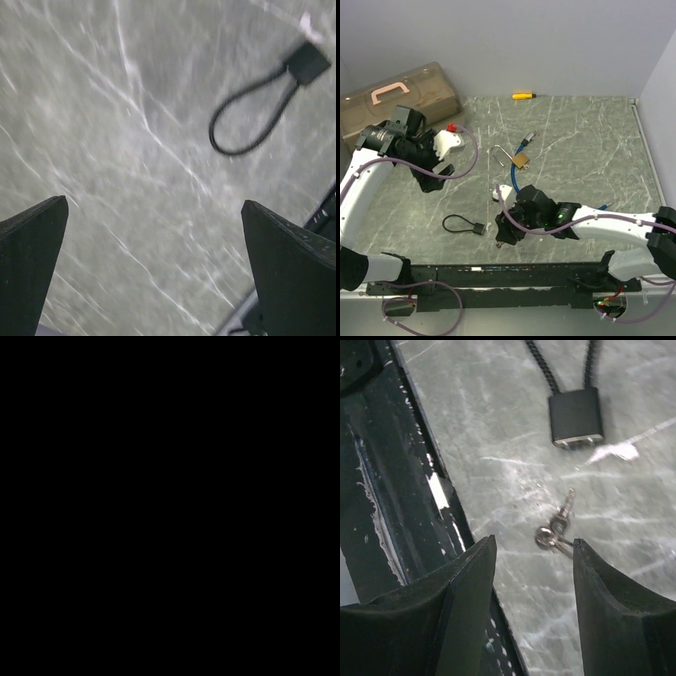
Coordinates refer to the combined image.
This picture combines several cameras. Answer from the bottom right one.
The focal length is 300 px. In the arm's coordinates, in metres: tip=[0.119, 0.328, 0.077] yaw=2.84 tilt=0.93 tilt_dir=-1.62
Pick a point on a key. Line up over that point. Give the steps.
Key: pixel (555, 528)
Going straight down, the gripper lands at: (567, 535)
Offset right in the image ≈ -0.009 m
Offset up in the image ≈ 0.005 m
Image right, in the arm's axes = (cos(yaw), sin(yaw)) = (cos(2.84), sin(2.84)) = (-0.955, 0.297)
Image up, in the arm's axes = (-sin(yaw), cos(yaw)) = (-0.297, -0.955)
Move = offset right * image right + offset up * image up = -0.009 * (-0.955, 0.297) + 0.005 * (-0.297, -0.955) = (0.007, -0.007) m
Goal = tip + move = (0.119, 0.328) + (0.007, -0.007) = (0.126, 0.321) m
Distance to move = sqrt(0.007^2 + (-0.007)^2) = 0.010 m
Lined up to begin with (within 0.02 m)? 0.010 < 0.02, so yes
